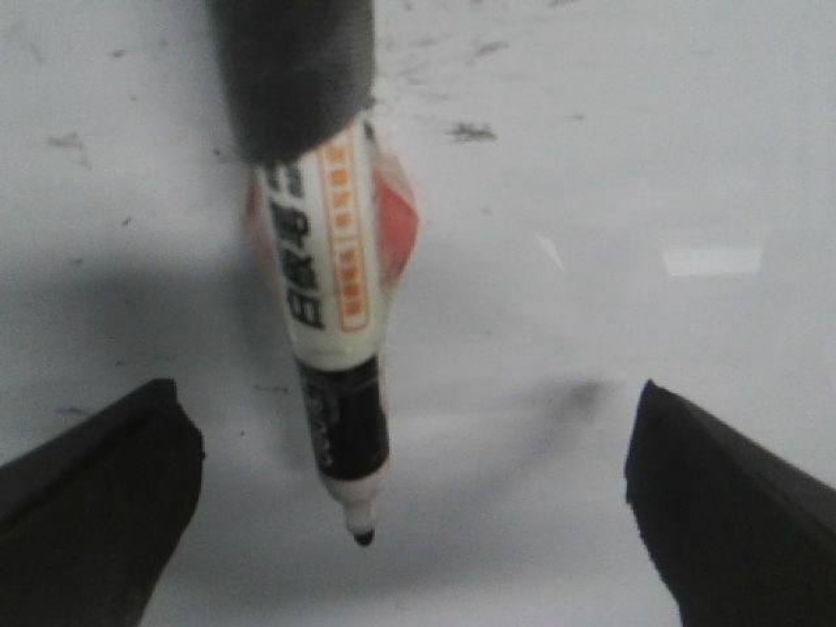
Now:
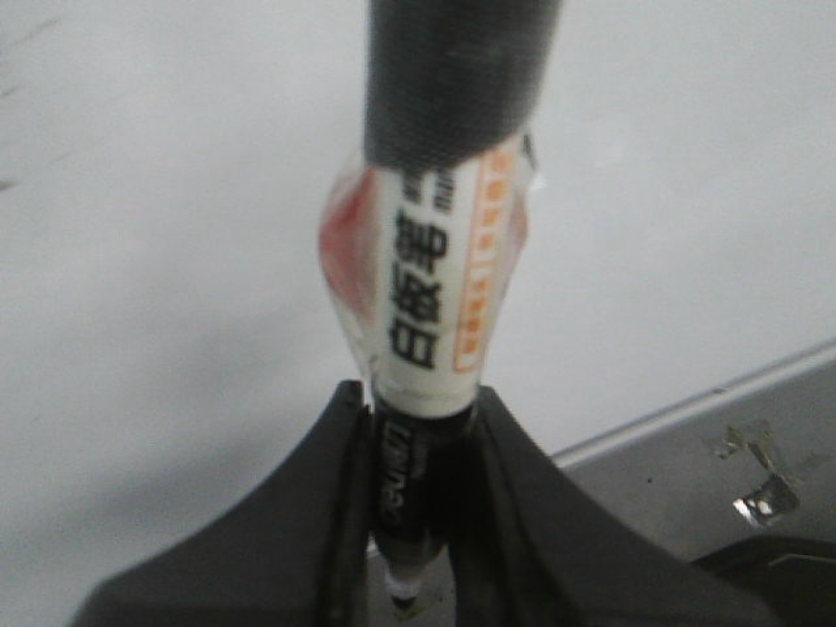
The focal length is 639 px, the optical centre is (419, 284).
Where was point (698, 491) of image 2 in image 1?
out of view
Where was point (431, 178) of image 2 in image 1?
moved
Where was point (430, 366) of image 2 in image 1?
moved
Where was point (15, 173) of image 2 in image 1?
[509, 121]
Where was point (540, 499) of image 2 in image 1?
on the gripper
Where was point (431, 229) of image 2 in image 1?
moved
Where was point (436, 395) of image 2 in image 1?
moved
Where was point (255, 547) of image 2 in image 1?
on the gripper
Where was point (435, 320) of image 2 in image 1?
moved
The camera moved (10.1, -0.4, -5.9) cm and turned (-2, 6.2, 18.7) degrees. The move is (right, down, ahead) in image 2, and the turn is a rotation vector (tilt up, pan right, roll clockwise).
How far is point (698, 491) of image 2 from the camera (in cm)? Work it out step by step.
In image 1: out of view, so can't triangulate
Estimated depth ≈ 95.4 cm
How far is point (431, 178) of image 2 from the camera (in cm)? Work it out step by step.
In image 1: it moved, so can't triangulate
Estimated depth ≈ 6.6 cm
